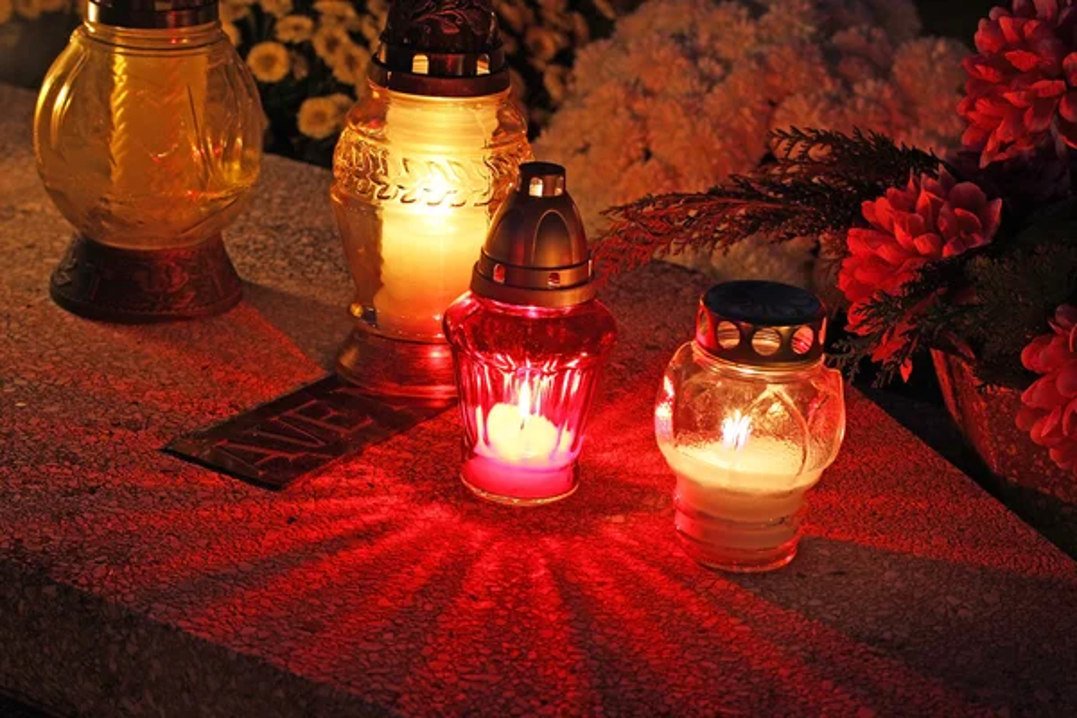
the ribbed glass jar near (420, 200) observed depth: 1.38 metres
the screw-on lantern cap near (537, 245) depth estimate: 1.24 metres
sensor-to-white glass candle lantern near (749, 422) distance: 1.22 metres
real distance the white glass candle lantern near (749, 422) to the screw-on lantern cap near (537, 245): 0.14 metres
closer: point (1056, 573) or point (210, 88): Point (1056, 573)
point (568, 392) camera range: 1.29 metres
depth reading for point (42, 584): 1.19 metres
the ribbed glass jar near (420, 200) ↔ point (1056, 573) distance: 0.40 metres
